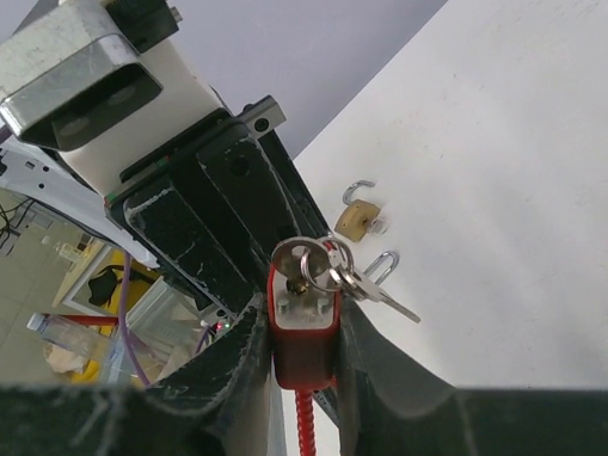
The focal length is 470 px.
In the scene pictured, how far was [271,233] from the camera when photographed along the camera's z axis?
180mm

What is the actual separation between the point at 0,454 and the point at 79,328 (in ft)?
3.57

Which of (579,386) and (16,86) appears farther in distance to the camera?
(579,386)

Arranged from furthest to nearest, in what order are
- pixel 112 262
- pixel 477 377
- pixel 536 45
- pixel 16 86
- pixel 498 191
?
pixel 112 262
pixel 536 45
pixel 498 191
pixel 477 377
pixel 16 86

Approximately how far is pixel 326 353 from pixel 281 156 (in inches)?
4.02

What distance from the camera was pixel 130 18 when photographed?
0.14 metres

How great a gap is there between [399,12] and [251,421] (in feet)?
2.61

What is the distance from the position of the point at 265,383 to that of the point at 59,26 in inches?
4.36

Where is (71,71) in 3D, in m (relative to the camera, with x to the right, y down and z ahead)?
(-0.065, -0.043, 0.130)

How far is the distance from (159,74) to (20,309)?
2751 mm

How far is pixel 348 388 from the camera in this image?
0.09 meters

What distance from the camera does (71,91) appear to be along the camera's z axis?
13.1cm

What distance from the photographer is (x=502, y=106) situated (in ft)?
1.52

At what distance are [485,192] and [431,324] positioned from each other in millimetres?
130

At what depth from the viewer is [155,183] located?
0.551 feet

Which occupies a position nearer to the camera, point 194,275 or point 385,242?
point 194,275

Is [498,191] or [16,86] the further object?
[498,191]

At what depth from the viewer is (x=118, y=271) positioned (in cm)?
276.4

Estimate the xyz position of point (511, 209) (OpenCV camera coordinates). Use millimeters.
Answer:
(173, -15, 384)

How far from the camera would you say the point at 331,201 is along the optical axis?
62.5 cm

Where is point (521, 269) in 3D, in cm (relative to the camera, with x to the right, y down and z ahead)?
(16.4, 3.1, 34.6)

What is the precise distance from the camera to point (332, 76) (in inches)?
31.77

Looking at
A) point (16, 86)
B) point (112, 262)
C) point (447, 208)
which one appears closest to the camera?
point (16, 86)
